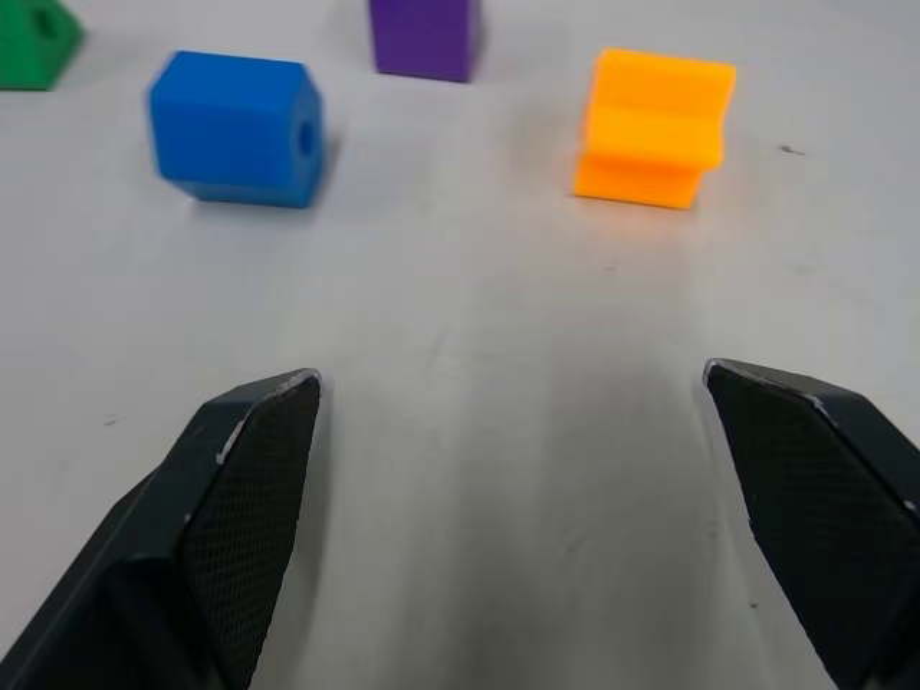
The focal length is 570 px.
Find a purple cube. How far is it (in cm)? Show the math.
Location: (423, 36)
Endpoints: (374, 40), (477, 40)
Size in the image = 477 - 374 = 103 px
Actual size ≈ 3.0 cm
Distance from the camera = focal length × actual size / size in the image = 570 × 3.0 / 103 = 16.6 cm
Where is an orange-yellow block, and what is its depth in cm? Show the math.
Location: (656, 107)
Endpoints: (585, 119), (722, 140)
Size in the image = √((722 - 585)² + (140 - 119)²) = 139 px
Actual size ≈ 3.1 cm
Distance from the camera = focal length × actual size / size in the image = 570 × 3.1 / 139 = 12.7 cm
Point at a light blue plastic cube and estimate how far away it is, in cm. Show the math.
Location: (235, 121)
Endpoints: (152, 122), (322, 135)
Size in the image = √((322 - 152)² + (135 - 122)²) = 170 px
Actual size ≈ 3.7 cm
Distance from the camera = focal length × actual size / size in the image = 570 × 3.7 / 170 = 12.4 cm
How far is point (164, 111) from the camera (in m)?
0.113
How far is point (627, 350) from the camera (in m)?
0.119
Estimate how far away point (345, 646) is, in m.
0.089
